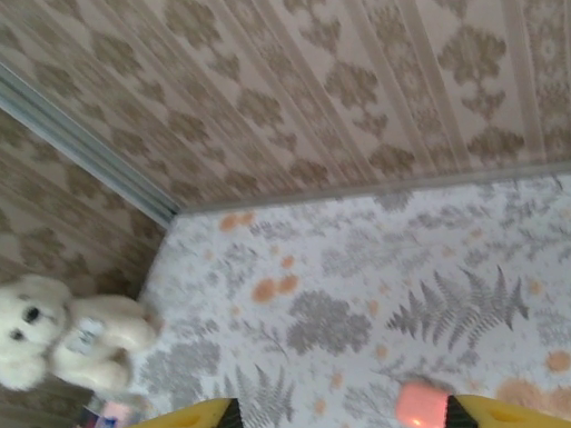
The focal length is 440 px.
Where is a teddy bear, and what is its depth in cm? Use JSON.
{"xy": [40, 331], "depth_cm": 57.0}
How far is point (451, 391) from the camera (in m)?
0.442
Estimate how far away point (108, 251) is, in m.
0.789
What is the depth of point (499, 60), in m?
0.446
